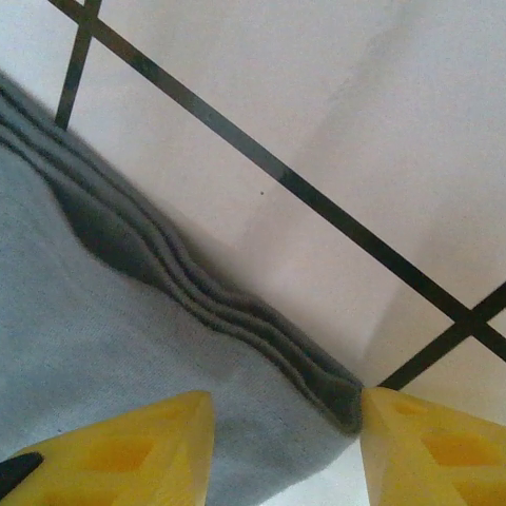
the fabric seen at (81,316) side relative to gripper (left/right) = Left.
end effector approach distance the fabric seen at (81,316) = 1 in.
